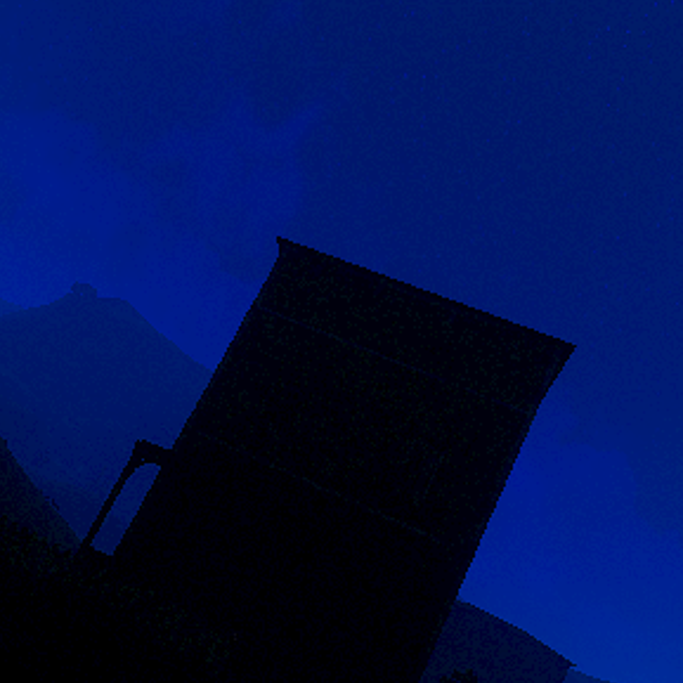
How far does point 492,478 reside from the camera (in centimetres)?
1917

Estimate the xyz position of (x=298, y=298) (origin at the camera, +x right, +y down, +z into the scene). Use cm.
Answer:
(-126, -111, 2155)

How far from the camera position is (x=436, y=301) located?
70.3 feet

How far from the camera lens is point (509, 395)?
20175 millimetres

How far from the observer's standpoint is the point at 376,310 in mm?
21361

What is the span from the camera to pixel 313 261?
2210 centimetres

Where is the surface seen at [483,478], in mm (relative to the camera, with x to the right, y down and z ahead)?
(3473, 3479, 19155)

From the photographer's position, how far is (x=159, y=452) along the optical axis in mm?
18278

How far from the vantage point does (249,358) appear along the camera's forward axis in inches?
817

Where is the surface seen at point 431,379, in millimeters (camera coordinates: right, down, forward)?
(2280, 1078, 20413)

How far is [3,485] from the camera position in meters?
32.6

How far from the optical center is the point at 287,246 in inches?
878
